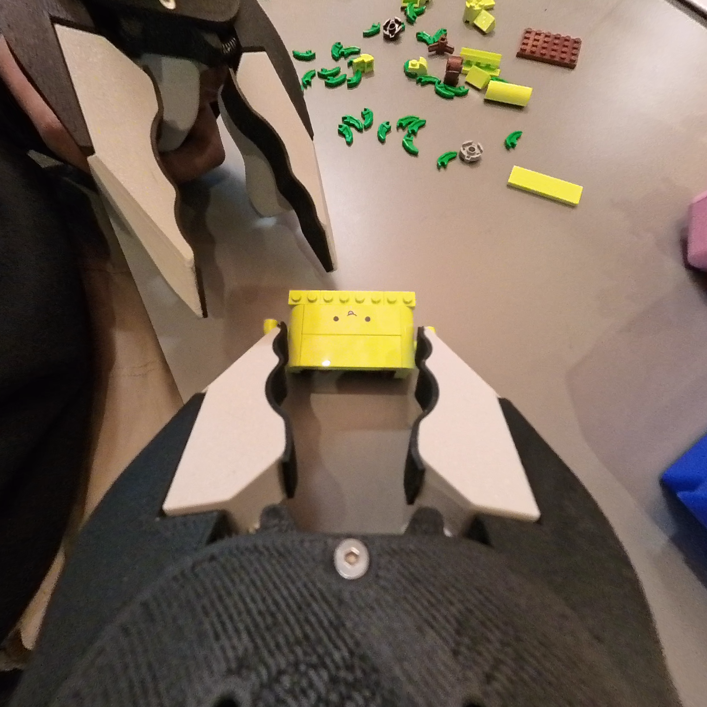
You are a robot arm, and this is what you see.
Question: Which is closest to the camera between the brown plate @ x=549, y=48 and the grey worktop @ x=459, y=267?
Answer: The grey worktop

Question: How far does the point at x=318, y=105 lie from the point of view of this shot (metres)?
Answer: Approx. 0.23 m

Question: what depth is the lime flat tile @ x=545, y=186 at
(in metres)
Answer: Approx. 0.20 m

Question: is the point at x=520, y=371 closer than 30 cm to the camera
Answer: Yes

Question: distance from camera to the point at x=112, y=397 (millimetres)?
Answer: Approx. 192 mm

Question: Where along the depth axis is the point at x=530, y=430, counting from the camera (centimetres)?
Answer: Approx. 8 cm

